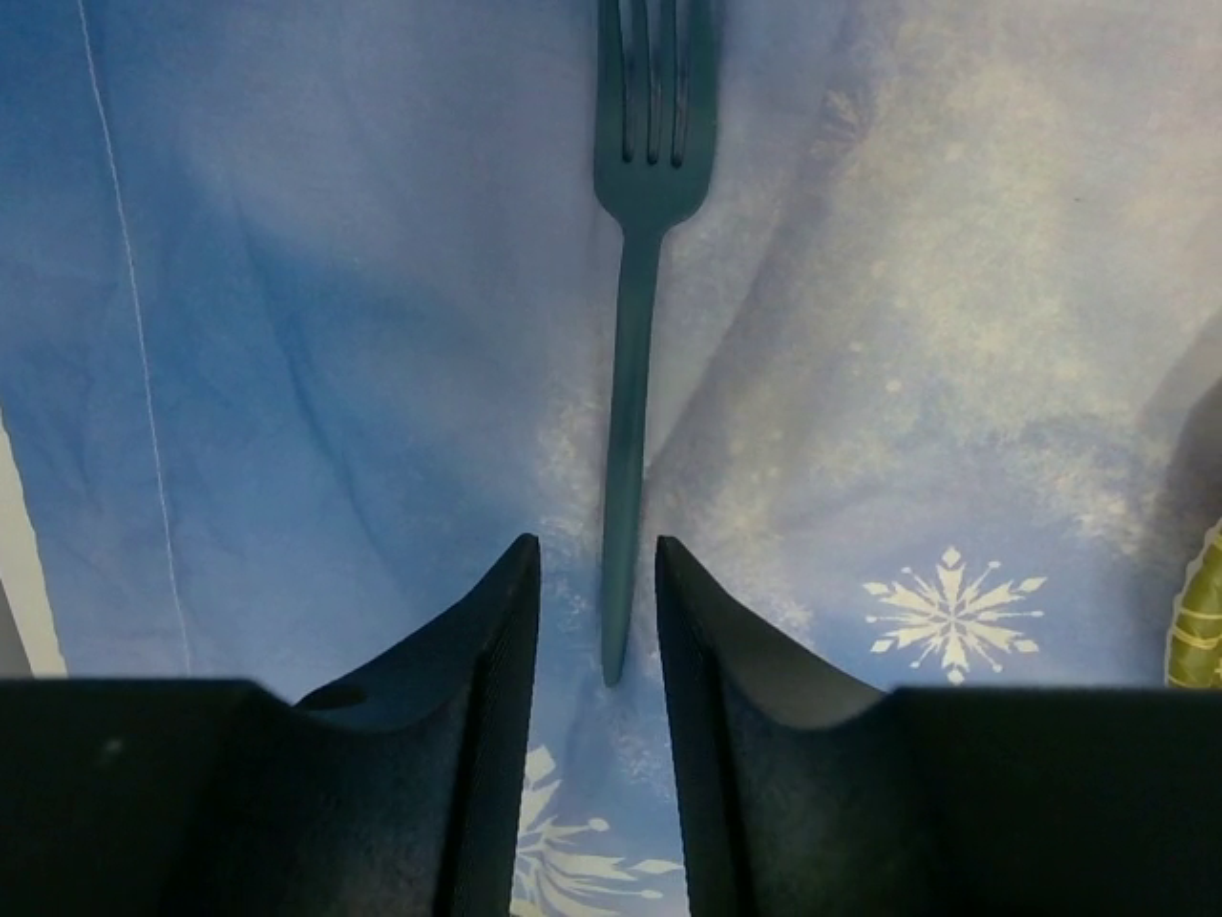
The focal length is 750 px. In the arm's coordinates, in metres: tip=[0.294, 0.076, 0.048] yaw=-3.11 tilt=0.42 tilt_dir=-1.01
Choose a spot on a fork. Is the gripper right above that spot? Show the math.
Fork: pixel (655, 119)
Going straight down, the gripper lands at: (626, 476)
Offset right in the image ~ 0.003 m
Offset up in the image ~ 0.076 m
Image right, in the arm's axes = (cos(yaw), sin(yaw)) = (cos(-3.11), sin(-3.11)) = (-1.000, -0.032)
Image up, in the arm's axes = (-sin(yaw), cos(yaw)) = (0.032, -1.000)
Move = offset right * image right + offset up * image up = 0.003 * (-1.000, -0.032) + 0.076 * (0.032, -1.000) = (-0.001, -0.076) m
Goal = tip + move = (0.294, 0.076) + (-0.001, -0.076) = (0.293, 0.000) m
Length of the move = sqrt((-0.001)**2 + (-0.076)**2) = 0.076 m
Lined up (within 0.02 m)? 0.076 >= 0.02, so no
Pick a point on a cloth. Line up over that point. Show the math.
Cloth: pixel (312, 247)
Going straight down, the gripper lands at: (626, 476)
Offset right in the image ~ -0.074 m
Offset up in the image ~ 0.048 m
Image right, in the arm's axes = (cos(yaw), sin(yaw)) = (cos(-3.11), sin(-3.11)) = (-1.000, -0.032)
Image up, in the arm's axes = (-sin(yaw), cos(yaw)) = (0.032, -1.000)
Move = offset right * image right + offset up * image up = -0.074 * (-1.000, -0.032) + 0.048 * (0.032, -1.000) = (0.076, -0.046) m
Goal = tip + move = (0.294, 0.076) + (0.076, -0.046) = (0.370, 0.030) m
Length of the move = sqrt(0.076**2 + (-0.046)**2) = 0.089 m
Lined up to begin with (within 0.02 m)? 0.089 >= 0.02, so no
